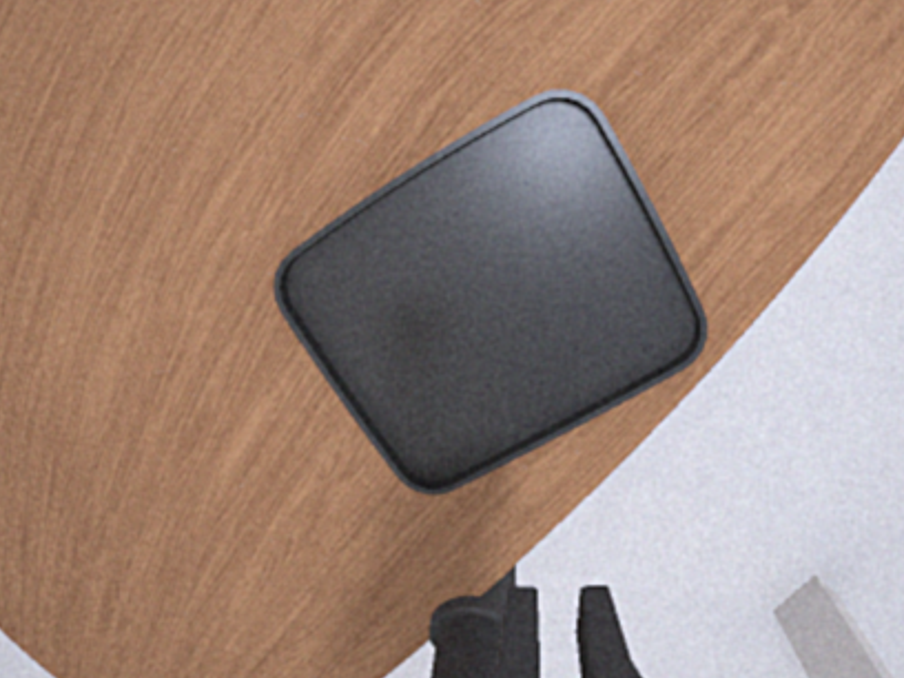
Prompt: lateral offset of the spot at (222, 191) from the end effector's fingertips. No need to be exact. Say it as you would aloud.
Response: Ten inches left

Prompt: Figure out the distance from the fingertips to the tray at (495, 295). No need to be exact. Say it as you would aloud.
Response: Eleven inches

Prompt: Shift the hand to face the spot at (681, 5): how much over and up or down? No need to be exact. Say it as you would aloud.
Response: Four inches right and ten inches up

